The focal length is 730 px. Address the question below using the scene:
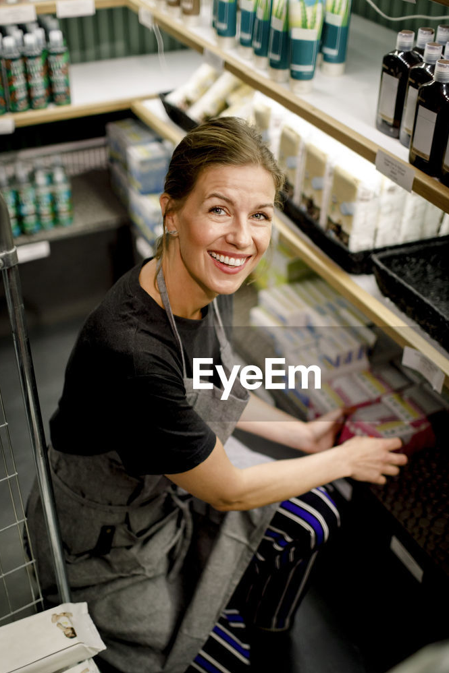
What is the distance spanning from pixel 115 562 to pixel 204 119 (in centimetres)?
194

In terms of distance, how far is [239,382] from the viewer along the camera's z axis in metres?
2.01

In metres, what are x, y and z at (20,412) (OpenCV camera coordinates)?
(-0.85, 0.32, 3.06)

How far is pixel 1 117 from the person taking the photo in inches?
127

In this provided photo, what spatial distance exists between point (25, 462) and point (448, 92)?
2.00 metres

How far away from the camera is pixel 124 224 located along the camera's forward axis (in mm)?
3669

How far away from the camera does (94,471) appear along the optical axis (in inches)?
69.8

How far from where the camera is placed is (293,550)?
1.89 m

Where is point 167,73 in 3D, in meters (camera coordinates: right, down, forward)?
(-0.29, -1.35, 3.83)

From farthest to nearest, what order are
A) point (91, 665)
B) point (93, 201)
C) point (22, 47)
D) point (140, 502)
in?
point (93, 201), point (22, 47), point (140, 502), point (91, 665)

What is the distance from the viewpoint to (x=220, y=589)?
72.0 inches

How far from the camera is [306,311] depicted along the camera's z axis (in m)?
2.82

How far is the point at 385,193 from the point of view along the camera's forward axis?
2208mm

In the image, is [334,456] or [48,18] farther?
[48,18]

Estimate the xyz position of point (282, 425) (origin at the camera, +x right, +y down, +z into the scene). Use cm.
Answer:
(17, 26, 215)

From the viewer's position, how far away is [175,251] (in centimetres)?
167

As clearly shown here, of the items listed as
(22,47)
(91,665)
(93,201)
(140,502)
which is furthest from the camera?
(93,201)

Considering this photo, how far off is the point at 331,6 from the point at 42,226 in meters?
1.77

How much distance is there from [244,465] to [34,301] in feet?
6.37

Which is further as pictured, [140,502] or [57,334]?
[57,334]

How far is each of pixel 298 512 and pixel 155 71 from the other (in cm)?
272

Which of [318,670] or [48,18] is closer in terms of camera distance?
[318,670]

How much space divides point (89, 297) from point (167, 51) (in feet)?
4.75
